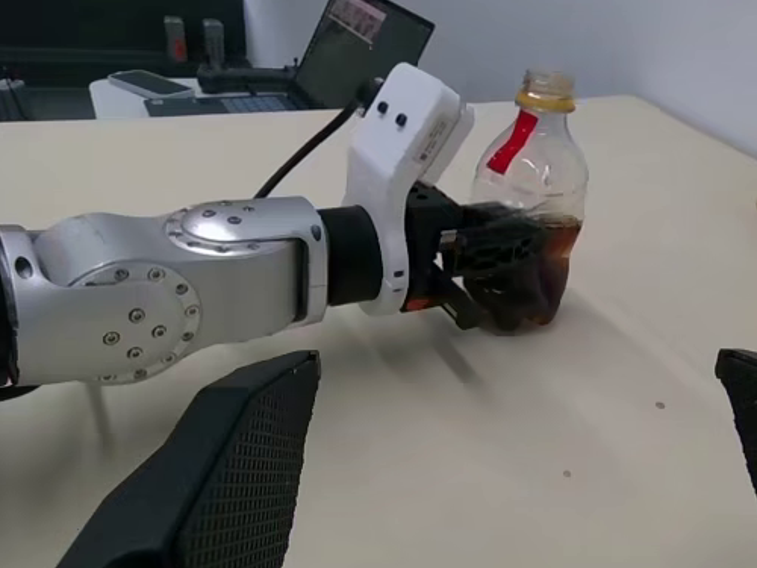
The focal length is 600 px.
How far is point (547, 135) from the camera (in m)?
0.320
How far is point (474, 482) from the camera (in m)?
0.268
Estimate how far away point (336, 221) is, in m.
0.267
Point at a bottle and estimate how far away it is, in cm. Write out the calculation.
Pixel: (532, 171)
Edges: (512, 330), (543, 73)
Span in the image = sqrt((543 - 512)^2 + (330 - 73)^2) = 259 px
Actual span: about 14.3 cm
Distance from the camera = focal length * actual span / span in the image = 600 * 14.3 / 259 = 33.1 cm
